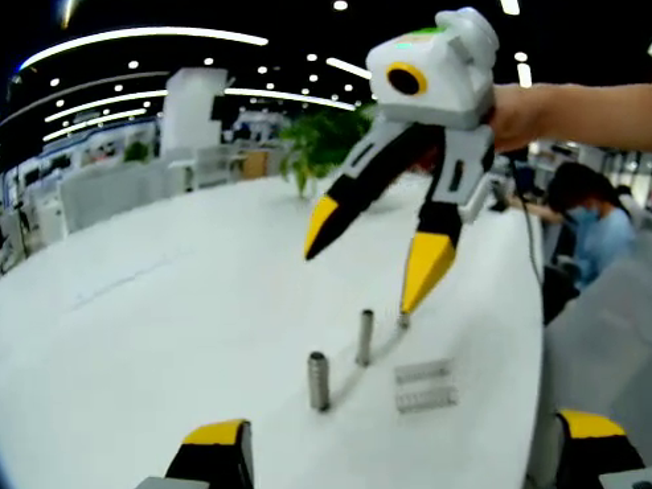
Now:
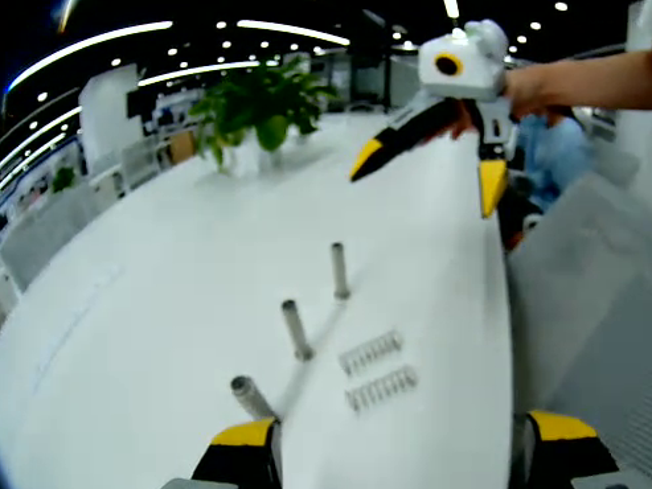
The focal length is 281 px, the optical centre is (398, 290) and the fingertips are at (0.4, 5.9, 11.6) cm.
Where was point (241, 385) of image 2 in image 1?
[321, 357]
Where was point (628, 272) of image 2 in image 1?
[649, 347]
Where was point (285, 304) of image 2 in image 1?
[363, 312]
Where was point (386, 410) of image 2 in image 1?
[427, 419]
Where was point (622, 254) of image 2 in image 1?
[646, 329]
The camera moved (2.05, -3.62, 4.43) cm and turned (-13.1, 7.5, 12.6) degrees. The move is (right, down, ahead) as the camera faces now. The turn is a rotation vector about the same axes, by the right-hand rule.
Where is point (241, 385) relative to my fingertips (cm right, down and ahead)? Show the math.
Same point in image 1: (321, 357)
Lens distortion: too large to triangulate
Estimated depth ≈ 14.0 cm
Right of the camera ≈ -9.2 cm
Down from the camera ≈ 5.6 cm
Offset = (right, down, depth) - fingertips = (-9.2, 5.6, 14.0) - (0.4, 5.9, 11.6) = (-9.6, -0.3, 2.4) cm
Would closing now pinch that exact spot? no
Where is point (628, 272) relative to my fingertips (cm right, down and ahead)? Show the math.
Same point in image 1: (649, 347)
Lens distortion: too large to triangulate
Estimated depth ≈ 18.2 cm
Right of the camera ≈ 19.9 cm
Down from the camera ≈ -1.5 cm
Offset = (right, down, depth) - fingertips = (19.9, -1.5, 18.2) - (0.4, 5.9, 11.6) = (19.5, -7.4, 6.6) cm
Would closing now pinch that exact spot? no
